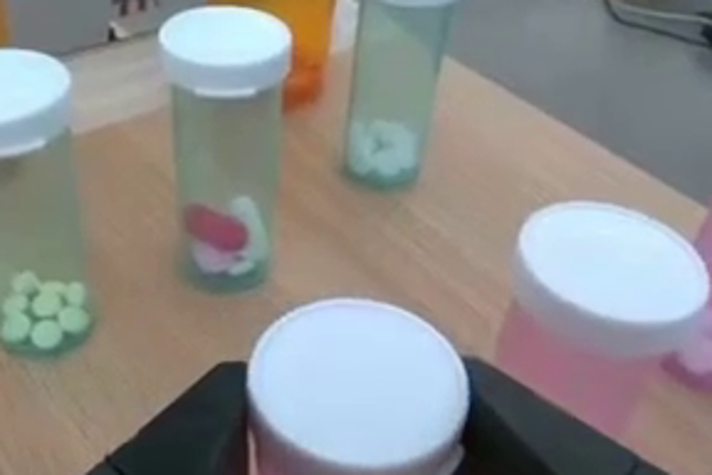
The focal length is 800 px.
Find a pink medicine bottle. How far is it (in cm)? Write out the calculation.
Pixel: (611, 275)
Edges: (515, 257), (672, 351)
Size in the image = √((672 - 515)² + (351 - 257)²) = 183 px
True size ≈ 2.4 cm
Distance from the camera = focal length · true size / size in the image = 800 · 2.4 / 183 = 10.5 cm
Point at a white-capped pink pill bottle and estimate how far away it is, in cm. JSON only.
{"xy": [359, 369], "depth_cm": 9.7}
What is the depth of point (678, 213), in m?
0.22
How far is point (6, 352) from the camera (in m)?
0.18
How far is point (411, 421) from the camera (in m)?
0.09
